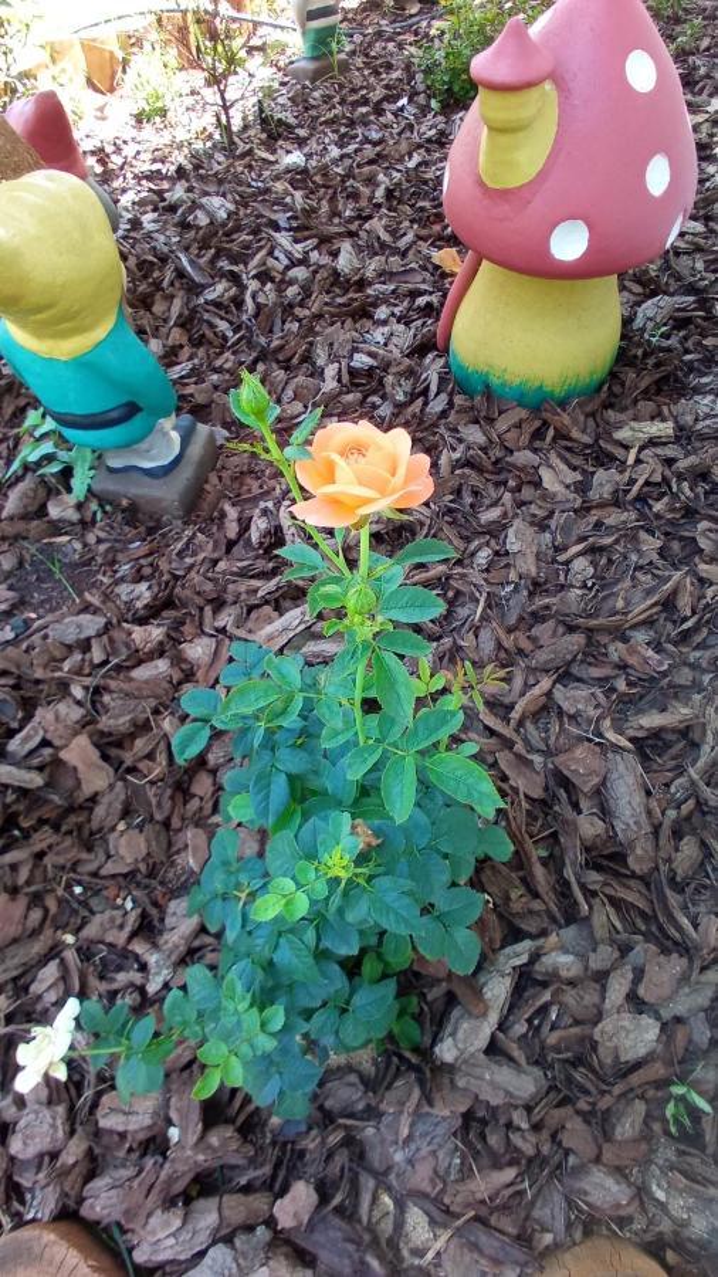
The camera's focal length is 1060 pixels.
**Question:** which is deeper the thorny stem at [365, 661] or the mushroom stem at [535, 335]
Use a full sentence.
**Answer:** Ranking the thorny stem at [365, 661] and the mushroom stem at [535, 335] by depth, the farther comes out as the mushroom stem.

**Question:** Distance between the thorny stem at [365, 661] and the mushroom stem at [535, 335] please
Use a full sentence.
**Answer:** As the crow flies, the thorny stem at [365, 661] to the mushroom stem at [535, 335] is 43.7 cm.

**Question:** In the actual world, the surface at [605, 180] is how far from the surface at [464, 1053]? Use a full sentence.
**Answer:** The distance separating the surface at [605, 180] and the surface at [464, 1053] is roughly 52.5 cm.

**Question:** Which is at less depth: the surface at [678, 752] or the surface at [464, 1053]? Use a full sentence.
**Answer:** In the comparison between the surface at [678, 752] and the surface at [464, 1053], the closer to the camera is the surface at [464, 1053].

